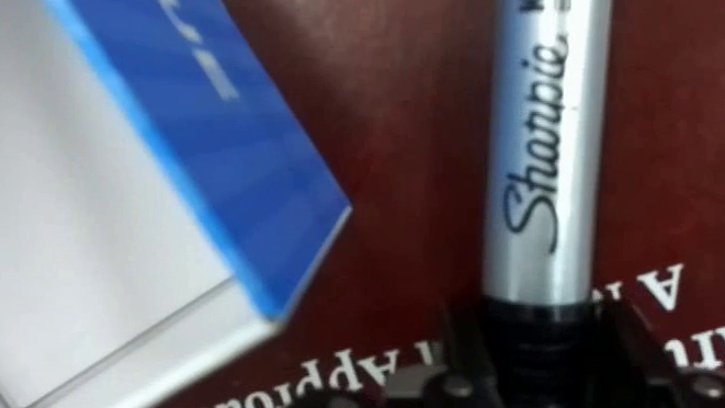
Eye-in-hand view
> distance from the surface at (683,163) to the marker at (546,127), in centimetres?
3.7 cm.
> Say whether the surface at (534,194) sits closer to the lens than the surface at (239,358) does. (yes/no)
Yes.
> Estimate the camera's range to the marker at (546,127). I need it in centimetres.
14.7 cm.
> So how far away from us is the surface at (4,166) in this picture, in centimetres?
18.0 cm.
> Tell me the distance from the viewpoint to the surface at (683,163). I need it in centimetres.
16.4 cm.
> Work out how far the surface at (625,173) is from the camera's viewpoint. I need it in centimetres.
16.5 cm.
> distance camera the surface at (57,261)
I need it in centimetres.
18.1 cm.
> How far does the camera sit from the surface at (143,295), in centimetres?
18.1 cm.
